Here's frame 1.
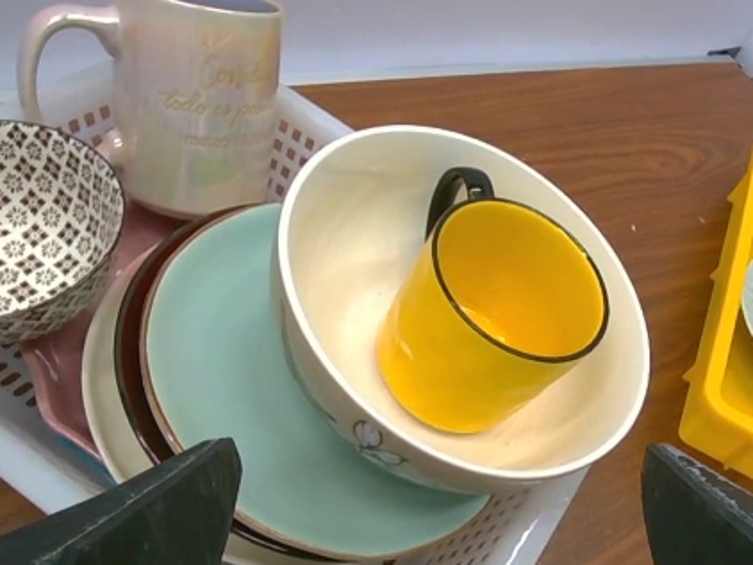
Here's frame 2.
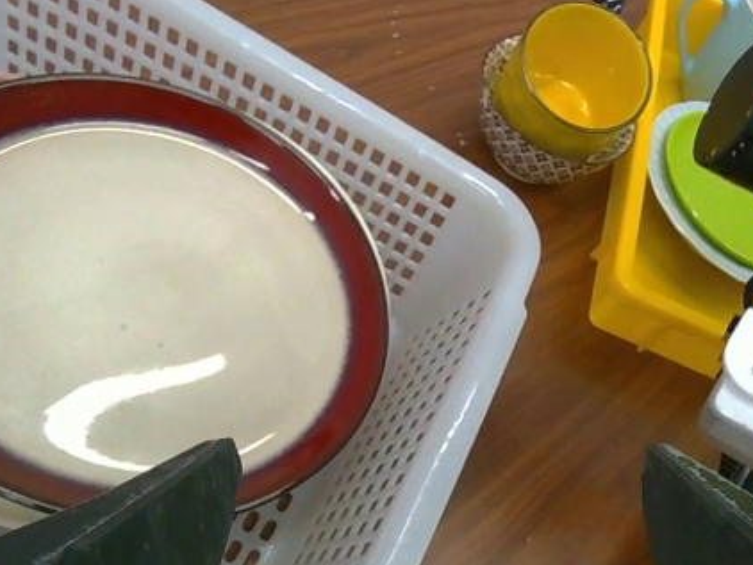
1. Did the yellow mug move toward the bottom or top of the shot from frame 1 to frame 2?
top
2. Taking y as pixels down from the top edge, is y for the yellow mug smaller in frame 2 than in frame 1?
yes
